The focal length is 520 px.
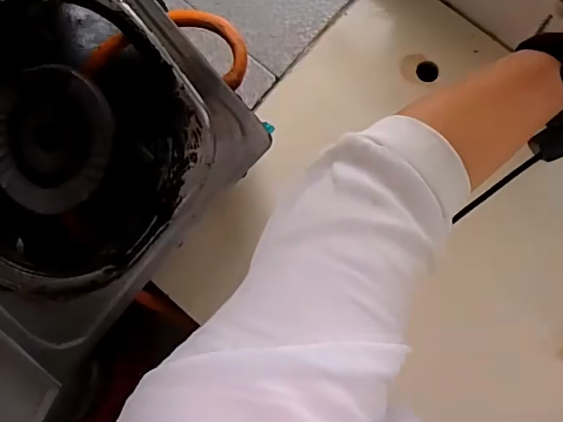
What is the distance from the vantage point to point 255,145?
0.434 metres

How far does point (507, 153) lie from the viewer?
1.010 feet

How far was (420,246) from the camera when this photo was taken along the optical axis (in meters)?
0.254

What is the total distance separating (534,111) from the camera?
30.3cm

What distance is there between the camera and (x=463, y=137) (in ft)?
0.978

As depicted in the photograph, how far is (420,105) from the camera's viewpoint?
29.6cm
